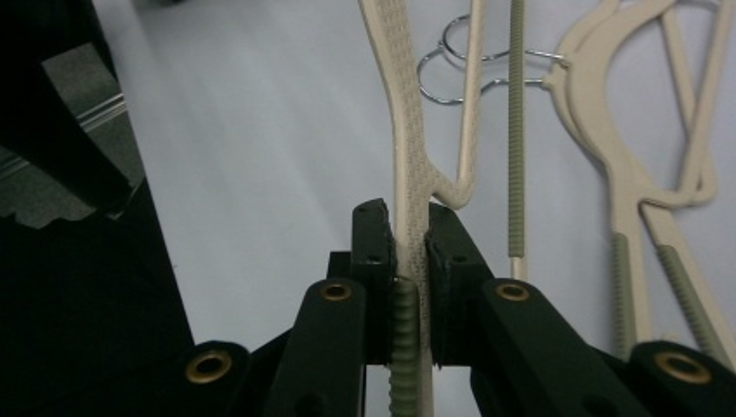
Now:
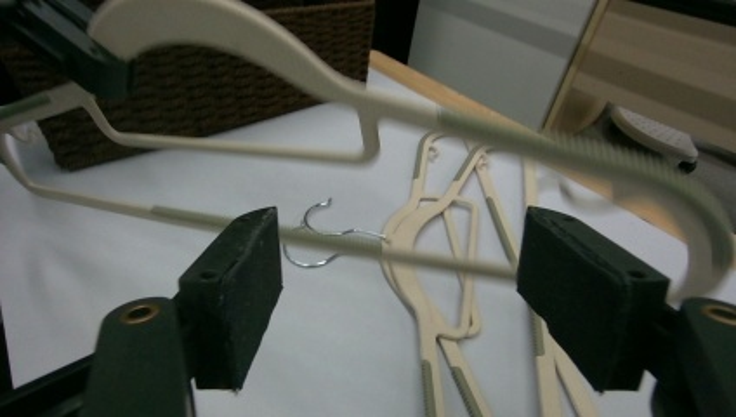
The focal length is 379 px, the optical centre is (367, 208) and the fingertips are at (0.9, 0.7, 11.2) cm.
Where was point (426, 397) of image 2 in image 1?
[619, 282]
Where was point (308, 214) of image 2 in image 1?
[447, 32]
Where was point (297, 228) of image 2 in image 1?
[434, 53]
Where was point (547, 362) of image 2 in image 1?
out of view
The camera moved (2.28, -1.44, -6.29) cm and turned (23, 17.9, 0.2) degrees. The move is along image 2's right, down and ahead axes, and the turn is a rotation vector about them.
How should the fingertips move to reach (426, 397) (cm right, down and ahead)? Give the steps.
In image 1: (619, 282)
Lens distortion: small
With the camera's turn undone = (619, 282) rotated by (-23, -17.9, -0.2) degrees = (499, 437)
Parallax in x = 499 - 426 = 73 px
Pixels from centre = 499 - 367 = 132 px
Depth = (focal length · move right - pixels from centre · move ahead) / parallax = (379 · 2.28 - 132 · (-6.29)) / 73 = (864.12 - (-830.28)) / 73 = 1694.4 / 73 = 23.2 cm
Right of the camera ≈ 3.7 cm
Down from the camera ≈ 11.7 cm
From the fingertips = (right, down, depth) - fingertips = (3.7, 11.7, 23.2) - (0.9, 0.7, 11.2) = (2.8, 11.0, 12.0) cm
Between the fingers? no
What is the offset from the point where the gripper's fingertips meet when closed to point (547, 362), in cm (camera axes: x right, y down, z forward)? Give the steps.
In image 1: out of view, so can't triangulate
Depth ≈ 25.6 cm
Right of the camera ≈ 12.3 cm
Down from the camera ≈ 10.5 cm
From the fingertips = (right, down, depth) - fingertips = (12.3, 10.5, 25.6) - (0.9, 0.7, 11.2) = (11.4, 9.8, 14.4) cm
Between the fingers? no
